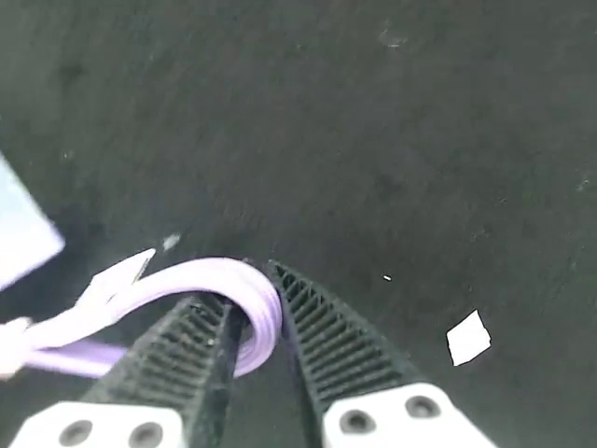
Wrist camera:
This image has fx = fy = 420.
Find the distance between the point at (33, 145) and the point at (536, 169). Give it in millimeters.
Approx. 242 mm
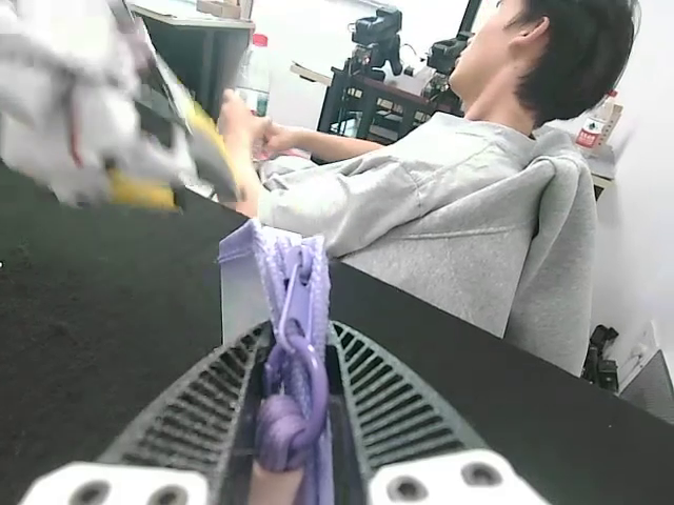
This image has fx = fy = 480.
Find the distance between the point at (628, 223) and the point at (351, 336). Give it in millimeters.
Approx. 1522 mm
